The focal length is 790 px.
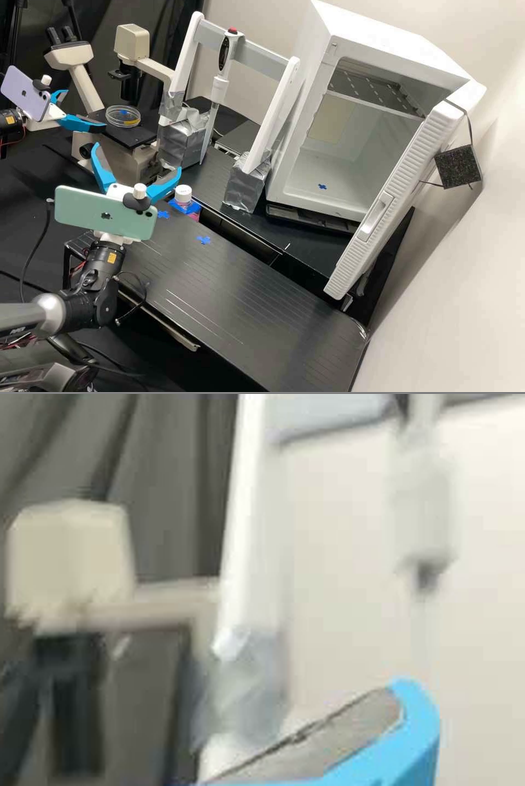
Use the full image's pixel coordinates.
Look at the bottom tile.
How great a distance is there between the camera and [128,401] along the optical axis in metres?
1.27

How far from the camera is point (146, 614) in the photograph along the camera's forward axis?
0.55 metres

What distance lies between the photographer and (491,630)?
84.8 centimetres

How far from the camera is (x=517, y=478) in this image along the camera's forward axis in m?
0.84

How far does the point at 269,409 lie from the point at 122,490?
786 millimetres

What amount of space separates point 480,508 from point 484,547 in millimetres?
43

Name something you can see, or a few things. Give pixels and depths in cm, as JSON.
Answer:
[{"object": "beige microscope", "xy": [72, 564], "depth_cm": 58.7}]

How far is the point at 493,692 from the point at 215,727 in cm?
47.0

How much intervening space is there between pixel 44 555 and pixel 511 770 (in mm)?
525

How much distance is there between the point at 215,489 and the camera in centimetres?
117.8

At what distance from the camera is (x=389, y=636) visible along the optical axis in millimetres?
1060

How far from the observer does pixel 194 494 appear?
1.22 m

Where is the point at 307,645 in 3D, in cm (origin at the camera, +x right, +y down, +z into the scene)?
(6.6, 8.0, 113.7)

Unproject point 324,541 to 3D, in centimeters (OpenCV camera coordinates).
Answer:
(8.7, -6.8, 111.0)

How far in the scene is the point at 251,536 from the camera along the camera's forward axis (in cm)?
48.1
